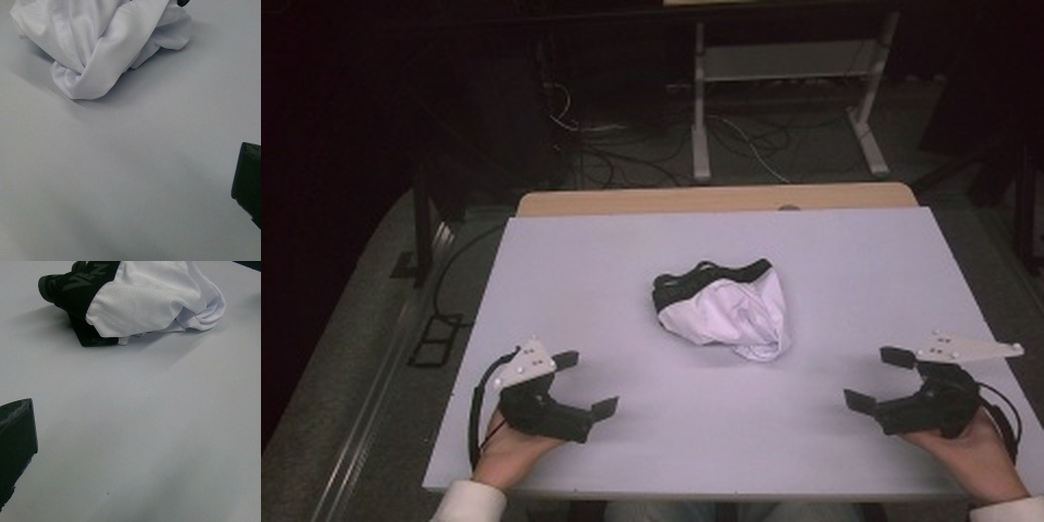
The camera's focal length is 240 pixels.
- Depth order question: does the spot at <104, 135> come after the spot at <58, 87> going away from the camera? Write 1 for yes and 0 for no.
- 0
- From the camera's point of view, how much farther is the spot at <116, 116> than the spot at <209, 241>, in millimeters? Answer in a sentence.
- It's 64 millimetres farther away.
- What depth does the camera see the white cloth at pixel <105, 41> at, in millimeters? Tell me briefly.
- About 194 millimetres from the camera.
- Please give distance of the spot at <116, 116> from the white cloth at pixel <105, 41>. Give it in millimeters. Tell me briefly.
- Straight line: 61 millimetres.
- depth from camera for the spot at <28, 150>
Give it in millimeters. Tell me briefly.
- 183 millimetres or so.
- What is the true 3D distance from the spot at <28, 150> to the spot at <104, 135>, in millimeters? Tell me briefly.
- Looks like 63 millimetres.
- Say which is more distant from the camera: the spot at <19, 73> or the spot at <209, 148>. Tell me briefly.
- Farther: the spot at <19, 73>
